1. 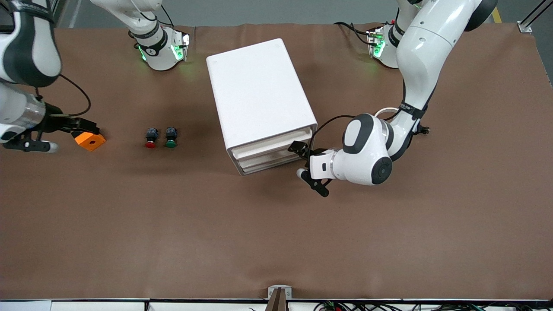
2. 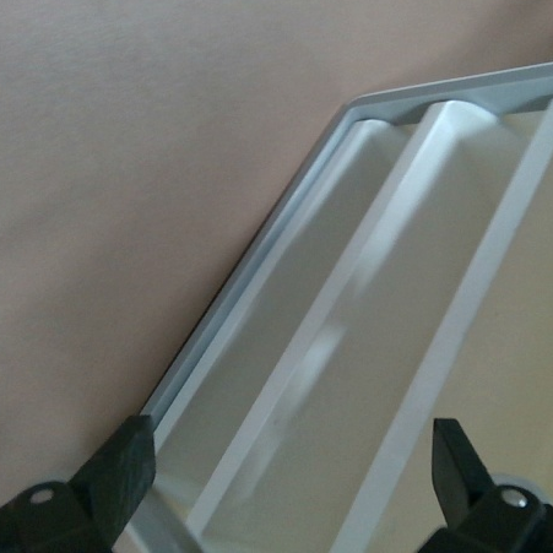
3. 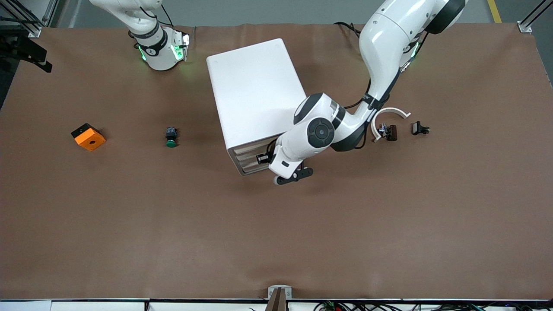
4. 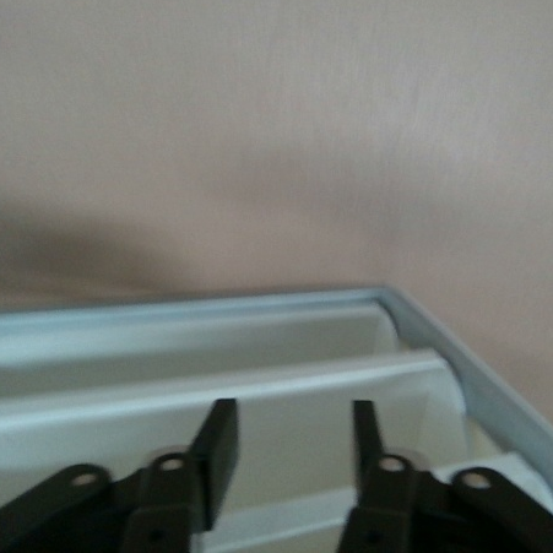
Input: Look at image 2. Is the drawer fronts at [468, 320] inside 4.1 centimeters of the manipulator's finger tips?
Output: no
